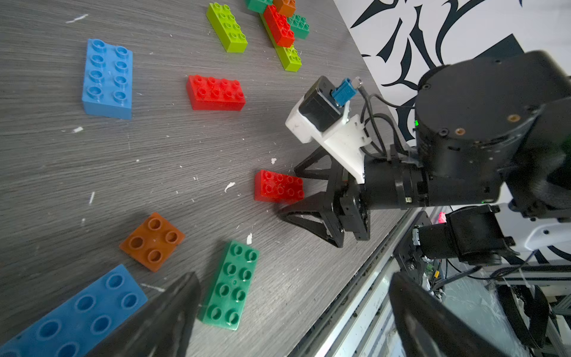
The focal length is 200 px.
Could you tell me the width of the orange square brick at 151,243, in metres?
0.032 m.

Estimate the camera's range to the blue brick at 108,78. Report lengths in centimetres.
17.8 cm.

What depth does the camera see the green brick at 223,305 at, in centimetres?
16.8 cm.

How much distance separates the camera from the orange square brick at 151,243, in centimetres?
15.5 cm.

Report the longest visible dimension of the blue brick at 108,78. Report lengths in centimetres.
6.6 cm.

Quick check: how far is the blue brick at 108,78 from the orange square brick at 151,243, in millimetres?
143 mm.

